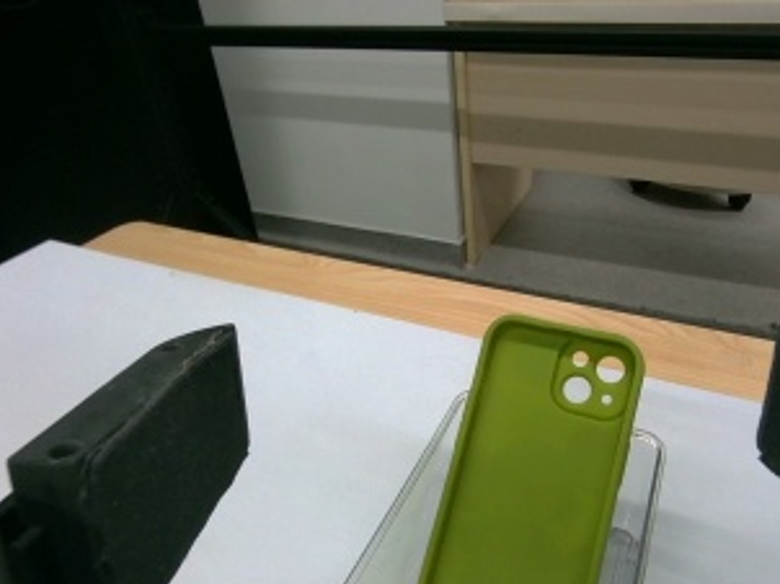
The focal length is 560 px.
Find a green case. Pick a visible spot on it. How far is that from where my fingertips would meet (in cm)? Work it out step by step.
Where the fingertips would meet: pixel (497, 341), depth ≈ 11.2 cm
Green case: pixel (517, 546), depth ≈ 24.9 cm
Forward = object depth − fingertip depth = 24.9 − 11.2 = 13.7 cm
Right of the fingertips ≈ 2.0 cm
Down from the fingertips ≈ 9.9 cm
Straight-line distance = √(forward² + right² + down²) = √(13.7² + 2.0² + 9.9²) = 17.0 cm
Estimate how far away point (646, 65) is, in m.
1.200
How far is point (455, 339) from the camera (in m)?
0.431
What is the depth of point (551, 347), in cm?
27.0
